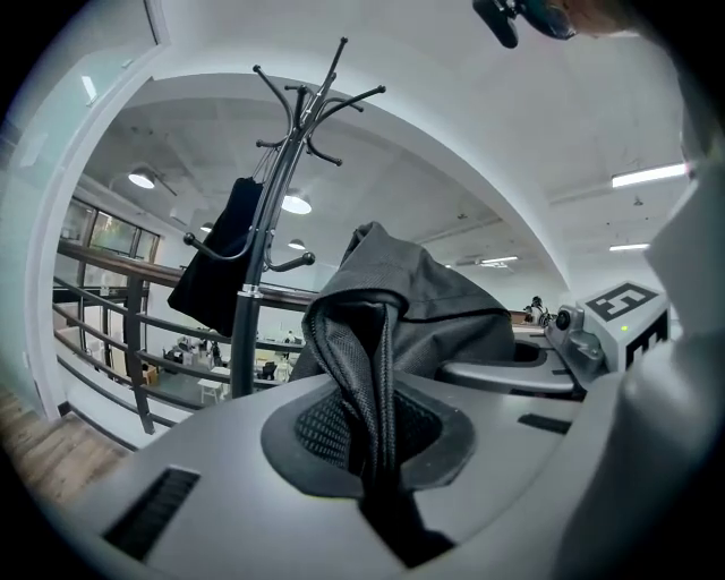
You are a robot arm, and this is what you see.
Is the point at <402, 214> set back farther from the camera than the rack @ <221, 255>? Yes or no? Yes
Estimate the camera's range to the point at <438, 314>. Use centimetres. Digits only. 13.8
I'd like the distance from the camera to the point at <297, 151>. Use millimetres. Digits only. 319
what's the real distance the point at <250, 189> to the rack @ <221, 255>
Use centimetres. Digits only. 14.6
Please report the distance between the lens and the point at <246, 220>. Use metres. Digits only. 0.288
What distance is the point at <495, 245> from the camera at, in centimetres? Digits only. 413.7
